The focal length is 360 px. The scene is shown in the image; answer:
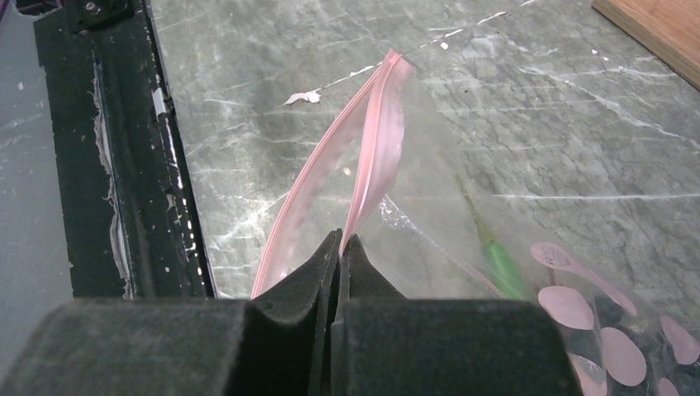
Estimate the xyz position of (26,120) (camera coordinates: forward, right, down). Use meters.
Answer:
(0.364, -0.340, -0.078)

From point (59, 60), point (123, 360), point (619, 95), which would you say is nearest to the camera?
point (123, 360)

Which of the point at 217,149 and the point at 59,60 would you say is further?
the point at 59,60

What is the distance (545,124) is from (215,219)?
283 millimetres

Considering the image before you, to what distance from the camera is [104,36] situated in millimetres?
381

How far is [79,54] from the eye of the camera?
37.6 centimetres

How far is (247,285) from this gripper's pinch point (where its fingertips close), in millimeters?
170

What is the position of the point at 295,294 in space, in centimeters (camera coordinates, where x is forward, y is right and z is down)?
(8.3, -1.4, 2.3)

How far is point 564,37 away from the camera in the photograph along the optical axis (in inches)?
11.86

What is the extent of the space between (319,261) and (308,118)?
0.760 ft

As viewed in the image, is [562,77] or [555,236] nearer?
[555,236]

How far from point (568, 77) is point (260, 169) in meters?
0.269

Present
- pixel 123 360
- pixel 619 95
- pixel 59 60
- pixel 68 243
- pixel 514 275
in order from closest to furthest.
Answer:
pixel 123 360
pixel 514 275
pixel 619 95
pixel 68 243
pixel 59 60

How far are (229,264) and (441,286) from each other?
171mm

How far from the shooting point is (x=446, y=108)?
30.1cm

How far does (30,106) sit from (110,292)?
22.9 centimetres

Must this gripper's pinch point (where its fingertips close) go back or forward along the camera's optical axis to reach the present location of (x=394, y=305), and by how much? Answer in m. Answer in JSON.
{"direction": "back", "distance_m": 0.116}

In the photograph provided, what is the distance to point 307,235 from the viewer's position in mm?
291

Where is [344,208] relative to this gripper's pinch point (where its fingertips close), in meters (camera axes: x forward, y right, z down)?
(0.143, -0.004, -0.009)

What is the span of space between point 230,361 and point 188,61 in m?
0.393

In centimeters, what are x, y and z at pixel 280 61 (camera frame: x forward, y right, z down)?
(34.0, -7.3, -12.8)

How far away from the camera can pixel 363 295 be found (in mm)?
82

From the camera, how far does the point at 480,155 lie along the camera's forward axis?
0.938 feet

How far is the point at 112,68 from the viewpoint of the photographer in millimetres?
368

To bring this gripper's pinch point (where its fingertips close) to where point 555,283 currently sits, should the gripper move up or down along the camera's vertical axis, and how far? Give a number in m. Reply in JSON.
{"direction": "down", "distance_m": 0.042}

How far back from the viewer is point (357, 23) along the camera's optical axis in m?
0.337

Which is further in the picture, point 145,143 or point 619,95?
point 145,143
